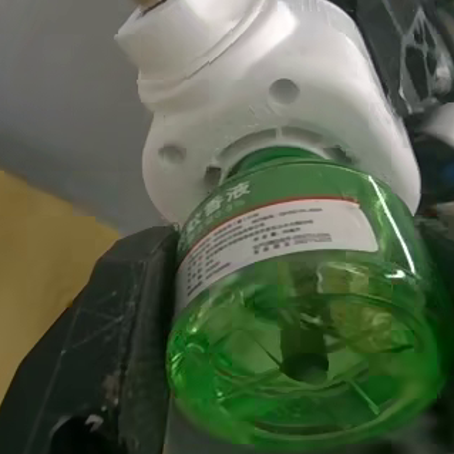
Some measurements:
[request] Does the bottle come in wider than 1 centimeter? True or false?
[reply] True.
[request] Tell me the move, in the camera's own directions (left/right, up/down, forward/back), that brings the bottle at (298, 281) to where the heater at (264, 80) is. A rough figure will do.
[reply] 0 centimeters to the left, 3 centimeters up and 3 centimeters forward.
